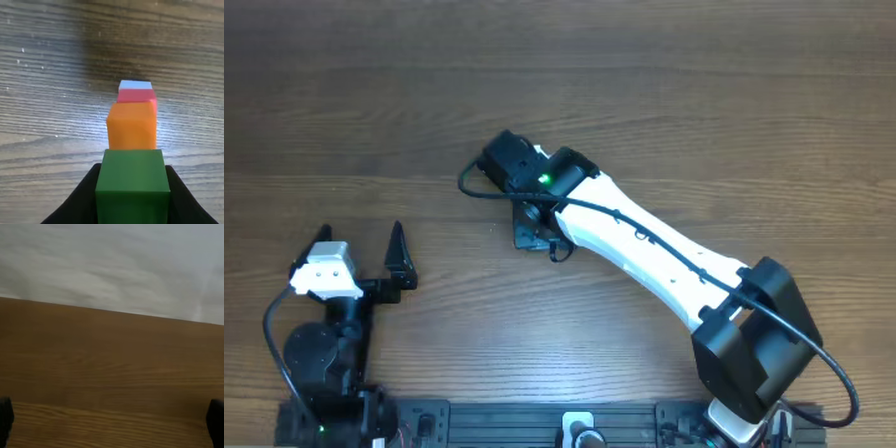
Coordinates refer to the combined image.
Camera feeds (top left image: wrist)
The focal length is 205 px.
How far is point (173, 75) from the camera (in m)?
0.174
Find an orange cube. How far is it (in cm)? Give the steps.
Location: (132, 126)
Edges: (107, 126), (155, 125)
Span in pixels = √((155 − 107)² + (126 − 125)²) = 48 px
Physical span ≈ 2.6 cm
Depth = focal length × physical span ÷ span in pixels = 205 × 2.6 ÷ 48 = 11.1 cm
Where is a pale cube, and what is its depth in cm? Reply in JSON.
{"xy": [136, 85], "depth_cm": 16.1}
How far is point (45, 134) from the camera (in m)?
0.196
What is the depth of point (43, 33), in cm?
16.4
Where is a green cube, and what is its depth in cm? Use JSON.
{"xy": [132, 177], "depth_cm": 8.0}
